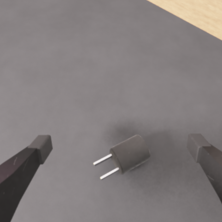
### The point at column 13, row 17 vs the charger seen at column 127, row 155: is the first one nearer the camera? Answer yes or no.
no

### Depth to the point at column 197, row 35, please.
~26.6 centimetres

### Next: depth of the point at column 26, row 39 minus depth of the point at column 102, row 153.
~7.5 centimetres

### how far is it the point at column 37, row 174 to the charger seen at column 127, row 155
~8.1 centimetres

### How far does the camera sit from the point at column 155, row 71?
~22.5 centimetres

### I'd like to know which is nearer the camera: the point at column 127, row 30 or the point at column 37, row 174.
the point at column 37, row 174

